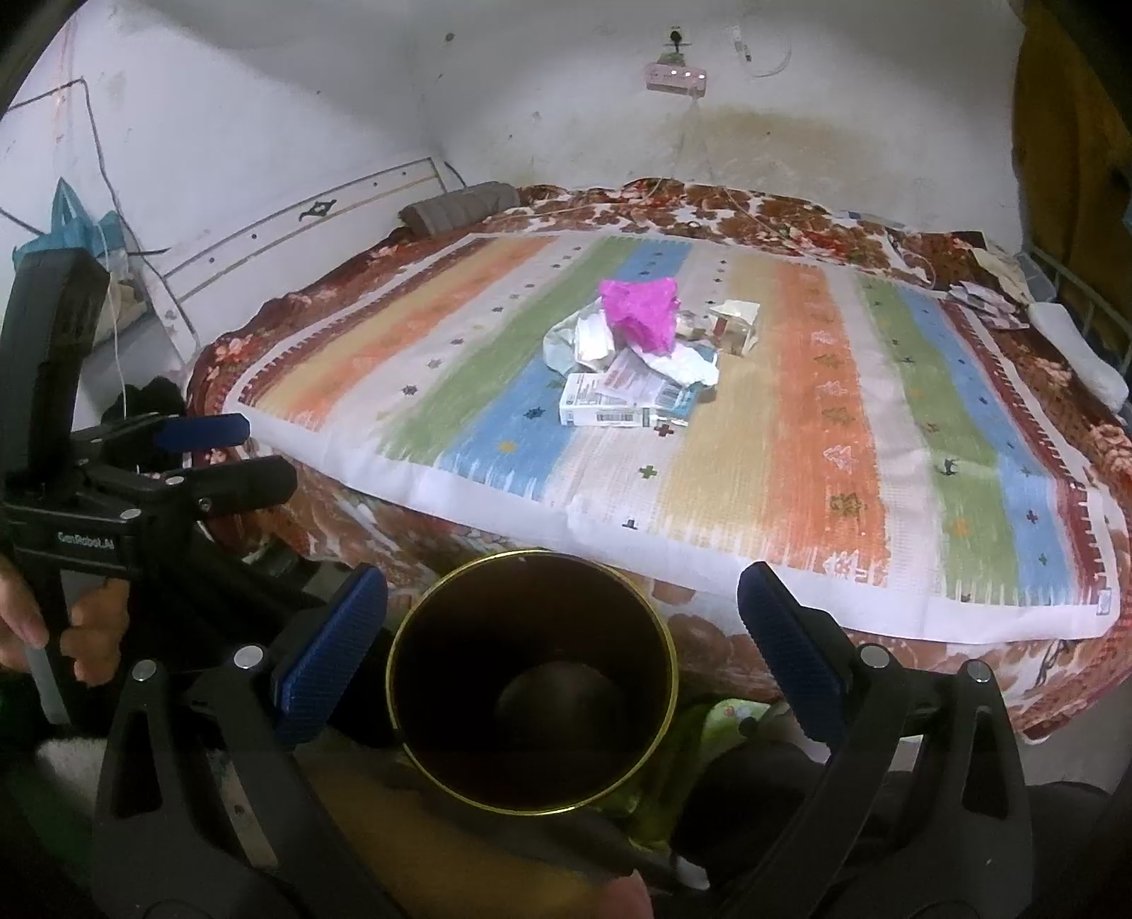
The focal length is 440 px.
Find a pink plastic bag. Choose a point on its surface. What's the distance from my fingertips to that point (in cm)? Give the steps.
Where the fingertips would meet: pixel (564, 567), depth ≈ 12.9 cm
Pink plastic bag: pixel (638, 311), depth ≈ 41.0 cm
Forward = object depth - fingertip depth = 41.0 - 12.9 = 28.1 cm
Right of the fingertips ≈ 7.5 cm
Down from the fingertips ≈ -17.0 cm
Distance = √(forward² + right² + down²) = √(28.1² + 7.5² + (-17.0)²) = 33.7 cm
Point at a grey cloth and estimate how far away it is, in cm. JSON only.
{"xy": [469, 206], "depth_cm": 124.8}
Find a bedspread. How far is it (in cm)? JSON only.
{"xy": [878, 451], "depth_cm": 37.6}
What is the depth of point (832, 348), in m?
0.536
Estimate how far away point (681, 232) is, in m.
1.001
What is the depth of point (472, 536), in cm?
43.0
